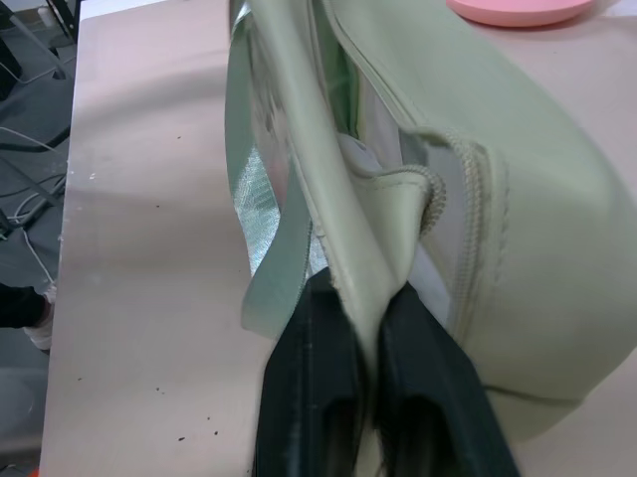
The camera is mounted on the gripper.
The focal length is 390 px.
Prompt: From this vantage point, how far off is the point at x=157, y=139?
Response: It's about 37.4 centimetres away.

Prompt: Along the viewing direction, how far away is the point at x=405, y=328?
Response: I'd say 6.4 centimetres.

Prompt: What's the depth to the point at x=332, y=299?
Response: I'd say 7.2 centimetres.

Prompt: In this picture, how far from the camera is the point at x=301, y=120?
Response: Its depth is about 8.4 centimetres.

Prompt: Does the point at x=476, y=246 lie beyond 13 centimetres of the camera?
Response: no

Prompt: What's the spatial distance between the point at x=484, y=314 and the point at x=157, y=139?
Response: Around 36.3 centimetres.

